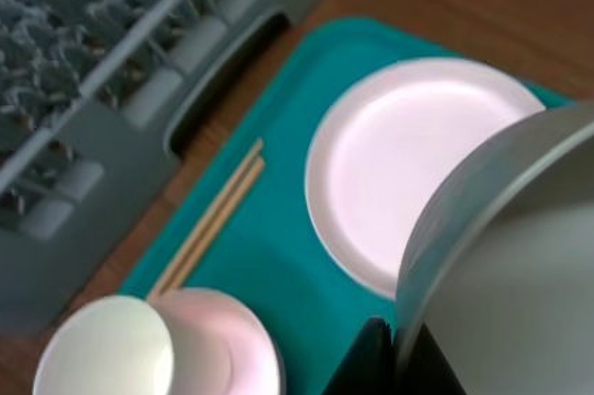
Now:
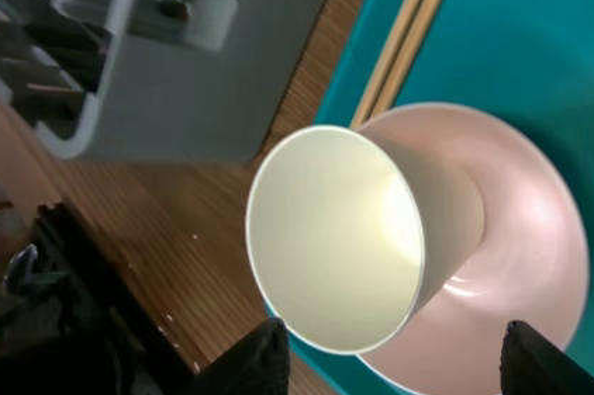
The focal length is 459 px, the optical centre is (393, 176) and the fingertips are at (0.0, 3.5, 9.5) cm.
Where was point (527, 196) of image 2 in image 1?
[262, 363]
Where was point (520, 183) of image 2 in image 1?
[260, 354]
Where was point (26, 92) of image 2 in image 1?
out of view
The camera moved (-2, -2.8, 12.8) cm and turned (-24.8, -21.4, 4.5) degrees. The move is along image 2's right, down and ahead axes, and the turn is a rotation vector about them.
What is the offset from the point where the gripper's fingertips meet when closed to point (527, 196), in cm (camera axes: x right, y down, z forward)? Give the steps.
Match in image 1: (262, 363)
Lens distortion: small
Corrected for the turn = (262, 363) rotated by (24.8, 21.4, -4.5) degrees = (448, 153)
Parallax in x = 448 - 527 = -79 px
Pixels from centre = 448 - 393 = 55 px
Depth = (focal length × move right - pixels from centre × move ahead) / parallax = (459 × (-2) - 55 × 12.8) / (-79) = (-918 - 704) / (-79) = -1622 / (-79) = 20.5 cm
Right of the camera = (x - centre x) × depth / focal length = (527 - 393) × 20.5 / 459 = 6.0 cm
Down from the camera = (y - centre y) × depth / focal length = (196 - 176) × 20.5 / 459 = 0.9 cm
From the fingertips = (right, down, depth) - fingertips = (6.0, 0.9, 20.5) - (0.0, 3.5, 9.5) = (6.0, -2.6, 11.0) cm
Between the fingers? no
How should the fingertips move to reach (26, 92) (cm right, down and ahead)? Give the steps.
Match in image 1: out of view, so can't triangulate
Estimated depth ≈ 23.4 cm
Right of the camera ≈ -19.0 cm
Down from the camera ≈ -4.4 cm
From the fingertips = (right, down, depth) - fingertips = (-19.0, -4.4, 23.4) - (0.0, 3.5, 9.5) = (-19.0, -7.9, 13.9) cm
Between the fingers? no
